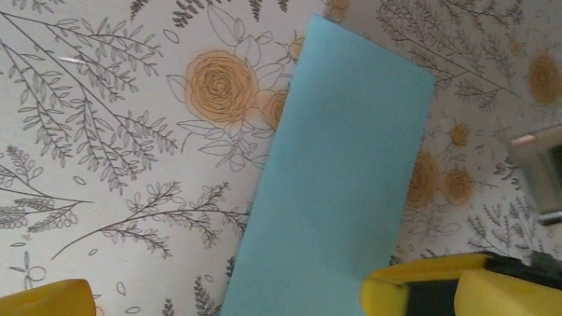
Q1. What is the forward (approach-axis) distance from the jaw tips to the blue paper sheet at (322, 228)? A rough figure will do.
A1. roughly 4 inches

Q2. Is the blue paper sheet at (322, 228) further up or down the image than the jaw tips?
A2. up

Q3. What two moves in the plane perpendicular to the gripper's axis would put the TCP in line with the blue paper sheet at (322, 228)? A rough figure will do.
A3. 1 inch to the right, 2 inches down

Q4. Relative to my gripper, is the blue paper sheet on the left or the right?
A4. right

